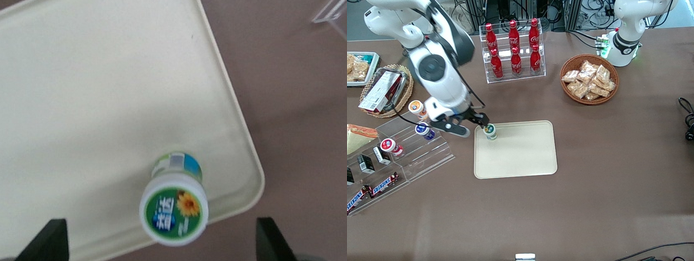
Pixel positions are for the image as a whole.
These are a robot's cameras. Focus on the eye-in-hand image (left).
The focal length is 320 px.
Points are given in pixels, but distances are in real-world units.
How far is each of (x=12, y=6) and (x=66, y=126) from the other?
0.125m

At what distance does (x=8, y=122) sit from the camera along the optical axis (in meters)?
0.331

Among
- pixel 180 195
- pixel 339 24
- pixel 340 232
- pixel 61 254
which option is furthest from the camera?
pixel 340 232

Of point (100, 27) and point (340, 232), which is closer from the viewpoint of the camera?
point (100, 27)

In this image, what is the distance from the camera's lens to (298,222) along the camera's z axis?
1.128 feet

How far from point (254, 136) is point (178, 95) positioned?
88mm

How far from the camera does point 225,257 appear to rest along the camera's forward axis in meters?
0.356

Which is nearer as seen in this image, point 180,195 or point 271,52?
point 180,195

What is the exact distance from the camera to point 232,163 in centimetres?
33.0

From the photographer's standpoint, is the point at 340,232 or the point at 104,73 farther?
the point at 340,232

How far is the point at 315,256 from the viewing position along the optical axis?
13.83 inches

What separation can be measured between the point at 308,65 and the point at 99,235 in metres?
0.280

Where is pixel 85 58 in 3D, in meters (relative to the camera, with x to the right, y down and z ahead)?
(-0.086, -0.071, 0.313)

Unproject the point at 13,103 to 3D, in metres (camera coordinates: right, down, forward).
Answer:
(-0.162, -0.028, 0.327)

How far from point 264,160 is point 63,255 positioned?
238 mm

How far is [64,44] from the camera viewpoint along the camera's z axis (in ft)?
1.022

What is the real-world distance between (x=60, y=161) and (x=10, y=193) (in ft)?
0.219

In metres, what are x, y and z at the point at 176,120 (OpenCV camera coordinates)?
(0.003, -0.010, 0.323)

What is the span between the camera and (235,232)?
0.349 meters

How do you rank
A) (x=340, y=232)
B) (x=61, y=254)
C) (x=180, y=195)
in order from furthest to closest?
(x=340, y=232) → (x=180, y=195) → (x=61, y=254)

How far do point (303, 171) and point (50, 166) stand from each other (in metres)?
0.263

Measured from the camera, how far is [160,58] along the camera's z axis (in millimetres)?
310

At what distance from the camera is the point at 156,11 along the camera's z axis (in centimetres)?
30.1
